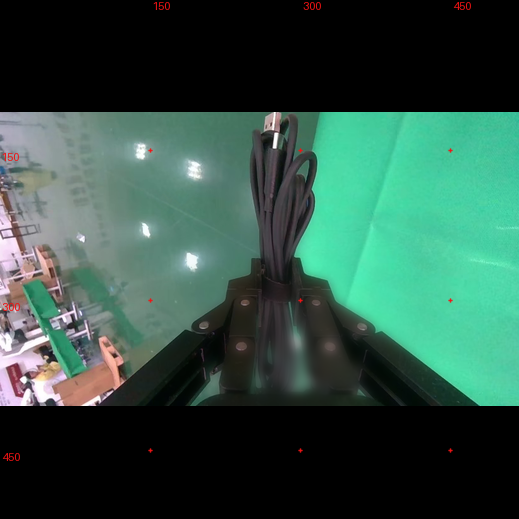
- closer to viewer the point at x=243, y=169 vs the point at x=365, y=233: The point at x=365, y=233
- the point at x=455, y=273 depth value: 13 inches
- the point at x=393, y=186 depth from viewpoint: 14 inches
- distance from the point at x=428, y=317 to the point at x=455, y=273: 3 inches
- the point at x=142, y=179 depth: 29 inches
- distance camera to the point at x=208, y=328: 4 inches
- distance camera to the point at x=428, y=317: 14 inches
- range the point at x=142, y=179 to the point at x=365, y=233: 24 inches
